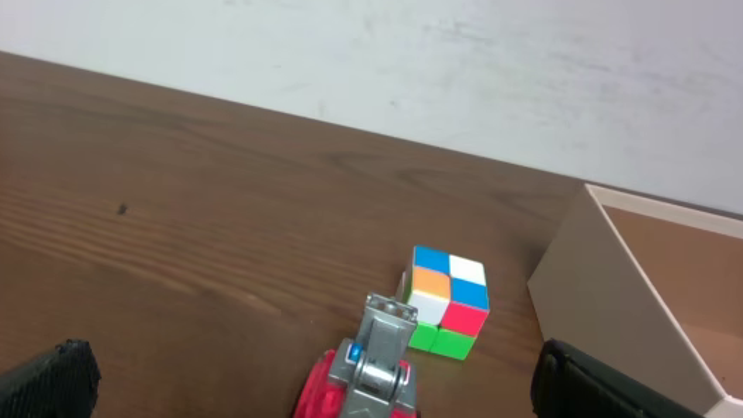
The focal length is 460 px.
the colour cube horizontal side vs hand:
right
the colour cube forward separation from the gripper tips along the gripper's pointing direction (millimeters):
175
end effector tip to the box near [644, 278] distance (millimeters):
238
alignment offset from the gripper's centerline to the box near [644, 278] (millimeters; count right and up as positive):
(184, -73)
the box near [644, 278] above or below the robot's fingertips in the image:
above
